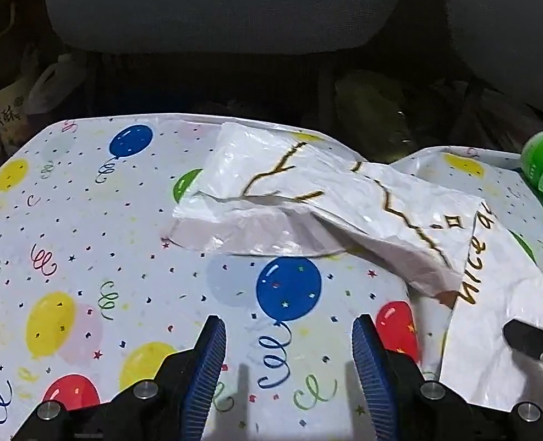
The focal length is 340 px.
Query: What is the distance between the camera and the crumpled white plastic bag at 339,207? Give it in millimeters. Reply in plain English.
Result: The z-distance from the camera to the crumpled white plastic bag at 339,207 is 207 mm.
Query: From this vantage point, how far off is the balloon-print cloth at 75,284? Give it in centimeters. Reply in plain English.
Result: The distance from the camera to the balloon-print cloth at 75,284 is 19.6 cm.
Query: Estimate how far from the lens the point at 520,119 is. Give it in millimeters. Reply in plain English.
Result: Measured from the camera, the point at 520,119 is 580 mm away.
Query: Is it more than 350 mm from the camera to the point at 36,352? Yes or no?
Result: No
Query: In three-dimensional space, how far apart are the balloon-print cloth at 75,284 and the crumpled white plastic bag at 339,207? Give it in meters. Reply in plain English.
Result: Going straight from the balloon-print cloth at 75,284 to the crumpled white plastic bag at 339,207 covers 0.180 m.
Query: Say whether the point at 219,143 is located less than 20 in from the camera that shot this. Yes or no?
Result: Yes
